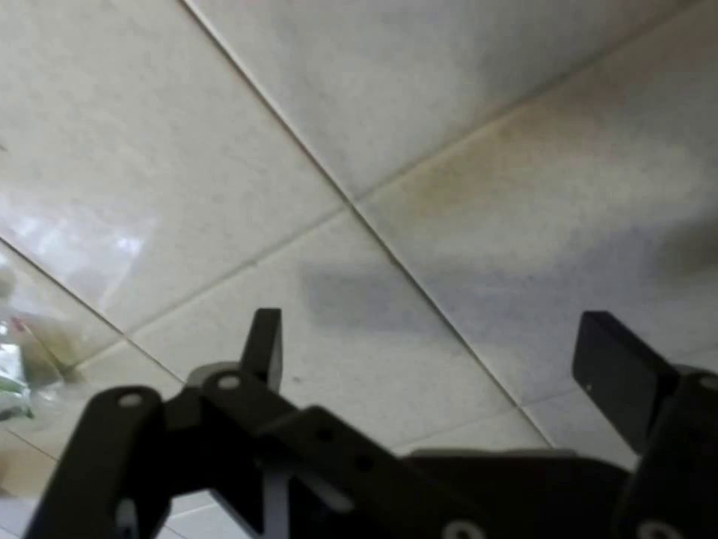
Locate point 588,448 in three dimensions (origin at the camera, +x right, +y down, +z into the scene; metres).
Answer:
(0.091, 0.071, 0.224)

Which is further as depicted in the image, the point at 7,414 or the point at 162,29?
the point at 7,414

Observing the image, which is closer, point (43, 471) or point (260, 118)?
point (260, 118)

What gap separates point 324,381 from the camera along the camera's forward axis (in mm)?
209

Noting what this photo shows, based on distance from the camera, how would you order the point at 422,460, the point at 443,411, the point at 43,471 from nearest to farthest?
the point at 422,460
the point at 443,411
the point at 43,471

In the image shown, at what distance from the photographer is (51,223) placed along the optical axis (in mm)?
167

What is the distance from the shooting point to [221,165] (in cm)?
15.0

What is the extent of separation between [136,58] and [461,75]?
7.9cm

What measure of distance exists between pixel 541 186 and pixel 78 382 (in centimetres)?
19.3

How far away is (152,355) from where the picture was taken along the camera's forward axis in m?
0.21

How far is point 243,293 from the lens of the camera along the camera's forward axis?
182 millimetres

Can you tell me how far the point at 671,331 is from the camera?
0.590 ft

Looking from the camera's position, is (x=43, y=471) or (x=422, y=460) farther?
(x=43, y=471)

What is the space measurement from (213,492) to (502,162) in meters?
0.11

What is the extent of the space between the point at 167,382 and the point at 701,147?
193mm

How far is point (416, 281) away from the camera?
173mm

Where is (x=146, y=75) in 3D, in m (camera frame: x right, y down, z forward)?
(-0.053, -0.049, 0.135)

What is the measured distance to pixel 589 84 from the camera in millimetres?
131

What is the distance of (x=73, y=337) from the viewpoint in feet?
0.67

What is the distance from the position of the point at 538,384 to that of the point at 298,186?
0.11 m

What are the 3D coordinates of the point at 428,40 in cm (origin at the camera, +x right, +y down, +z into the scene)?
(1.5, -5.2, 12.6)

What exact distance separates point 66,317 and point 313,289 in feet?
0.31

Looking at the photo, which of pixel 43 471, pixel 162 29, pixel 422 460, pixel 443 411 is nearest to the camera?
pixel 422 460
